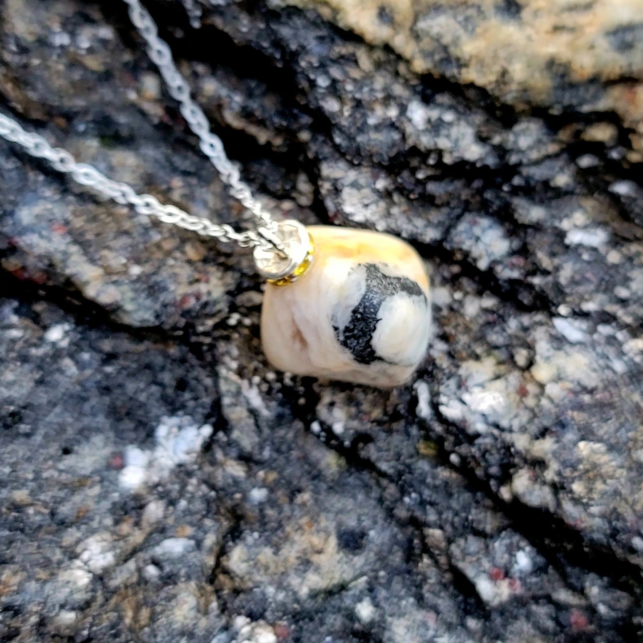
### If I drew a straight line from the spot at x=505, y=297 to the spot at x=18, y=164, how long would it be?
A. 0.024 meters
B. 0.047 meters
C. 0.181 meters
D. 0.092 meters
B

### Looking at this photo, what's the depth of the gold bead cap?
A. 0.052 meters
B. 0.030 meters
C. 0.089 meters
C

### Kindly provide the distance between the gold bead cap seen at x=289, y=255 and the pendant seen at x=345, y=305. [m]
0.007 meters.

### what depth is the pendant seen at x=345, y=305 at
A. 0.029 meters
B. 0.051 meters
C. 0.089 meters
C

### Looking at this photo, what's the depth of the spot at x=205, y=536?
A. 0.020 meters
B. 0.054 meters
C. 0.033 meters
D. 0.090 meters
D

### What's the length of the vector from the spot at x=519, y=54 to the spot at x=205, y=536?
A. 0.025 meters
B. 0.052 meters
B

